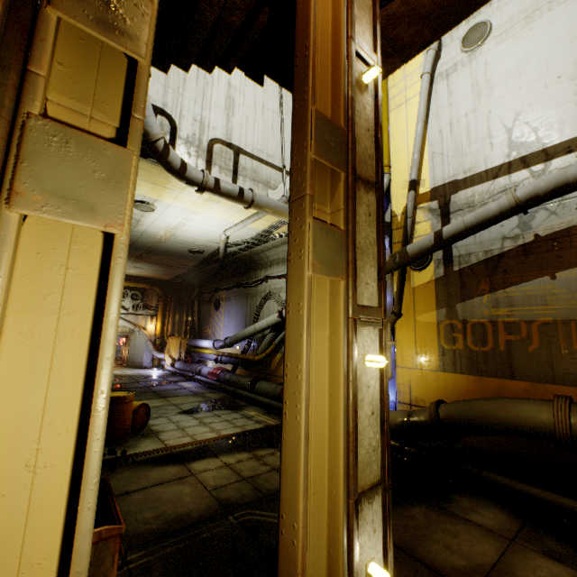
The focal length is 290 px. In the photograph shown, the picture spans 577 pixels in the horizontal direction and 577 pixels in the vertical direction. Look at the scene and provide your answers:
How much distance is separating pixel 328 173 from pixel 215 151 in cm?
685

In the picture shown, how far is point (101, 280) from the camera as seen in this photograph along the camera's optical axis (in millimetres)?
1567

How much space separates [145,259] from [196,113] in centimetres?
1161

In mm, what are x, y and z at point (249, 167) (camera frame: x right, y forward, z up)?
(-1253, 9219, 3875)

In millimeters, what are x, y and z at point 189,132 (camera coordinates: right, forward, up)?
(-2762, 8070, 4350)

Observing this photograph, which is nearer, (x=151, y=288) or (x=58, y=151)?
(x=58, y=151)

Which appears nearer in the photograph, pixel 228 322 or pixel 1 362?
pixel 1 362

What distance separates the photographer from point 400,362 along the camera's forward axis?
900 centimetres

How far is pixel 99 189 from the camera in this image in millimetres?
1447

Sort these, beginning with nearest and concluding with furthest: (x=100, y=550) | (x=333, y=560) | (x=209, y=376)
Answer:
(x=100, y=550) < (x=333, y=560) < (x=209, y=376)

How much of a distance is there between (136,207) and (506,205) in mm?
10849

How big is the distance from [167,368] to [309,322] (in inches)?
862

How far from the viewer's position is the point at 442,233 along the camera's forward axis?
7281 millimetres

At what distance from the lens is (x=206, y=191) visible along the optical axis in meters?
7.79

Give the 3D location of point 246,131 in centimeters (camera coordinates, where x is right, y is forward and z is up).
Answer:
(-135, 930, 507)

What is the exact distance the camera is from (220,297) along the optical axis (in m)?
19.7

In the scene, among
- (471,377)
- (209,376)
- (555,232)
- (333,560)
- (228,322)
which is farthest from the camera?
(228,322)

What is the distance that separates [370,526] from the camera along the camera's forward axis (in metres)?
2.56

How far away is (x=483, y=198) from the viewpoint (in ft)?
25.4

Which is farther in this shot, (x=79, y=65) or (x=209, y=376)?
(x=209, y=376)

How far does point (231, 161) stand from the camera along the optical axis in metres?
8.82

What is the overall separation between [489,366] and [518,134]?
5889 mm

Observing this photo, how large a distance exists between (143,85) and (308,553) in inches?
134
